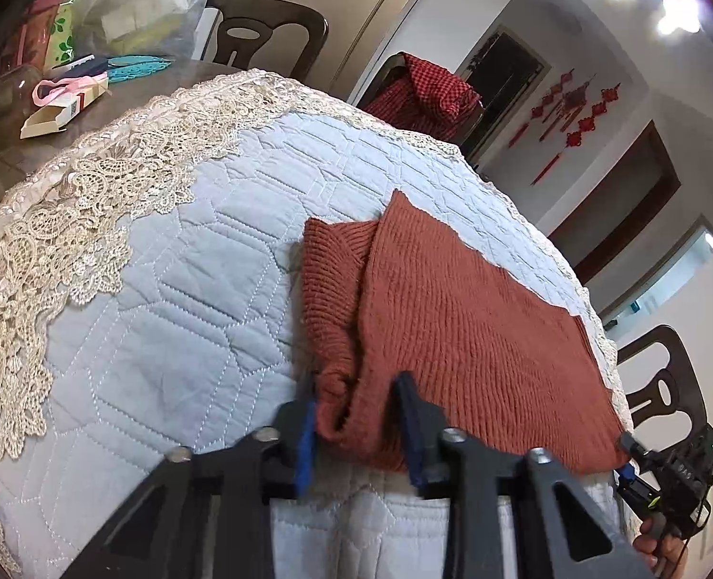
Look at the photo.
depth from camera for the spot at (527, 203)
Measure in cm.
Answer: 221.7 cm.
depth from camera for the spot at (522, 349)
Measure in cm.
Answer: 18.7 cm.
depth from camera for the spot at (405, 486)
Measure in cm.
Answer: 10.9 cm.
